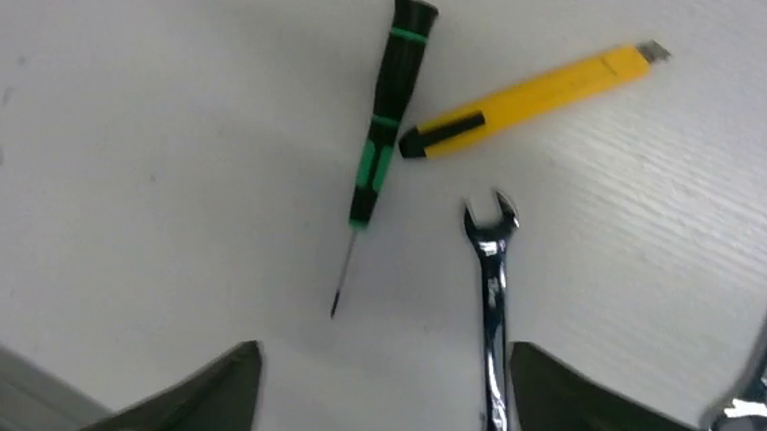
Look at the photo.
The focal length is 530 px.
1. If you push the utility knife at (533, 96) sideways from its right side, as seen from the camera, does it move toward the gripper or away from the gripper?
Toward the gripper.
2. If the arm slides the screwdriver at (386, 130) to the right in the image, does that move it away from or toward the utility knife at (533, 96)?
Toward.
